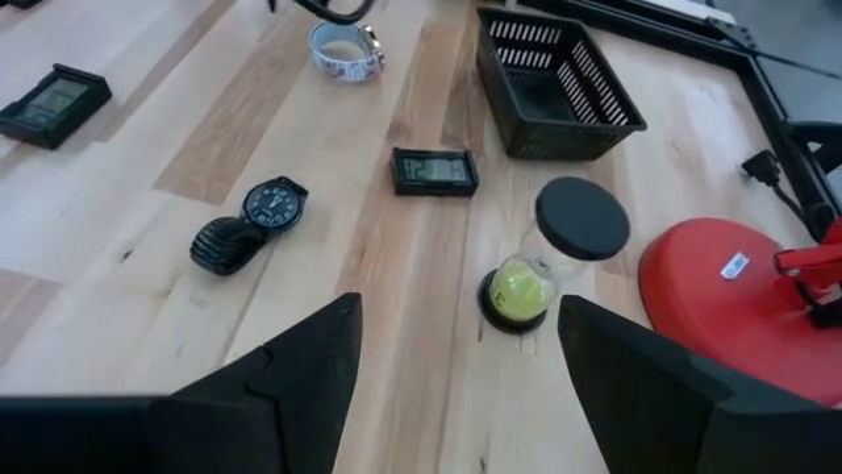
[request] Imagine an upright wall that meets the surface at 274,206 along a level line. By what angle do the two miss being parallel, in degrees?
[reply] 80
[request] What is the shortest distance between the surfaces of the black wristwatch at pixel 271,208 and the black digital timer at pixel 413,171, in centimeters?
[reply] 6.3
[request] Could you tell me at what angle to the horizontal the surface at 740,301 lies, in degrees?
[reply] 2
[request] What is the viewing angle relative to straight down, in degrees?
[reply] 36
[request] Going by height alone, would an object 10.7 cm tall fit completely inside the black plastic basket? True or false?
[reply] false
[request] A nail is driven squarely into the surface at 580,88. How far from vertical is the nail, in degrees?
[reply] 79
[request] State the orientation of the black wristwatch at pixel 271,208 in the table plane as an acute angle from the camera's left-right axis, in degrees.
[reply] 60
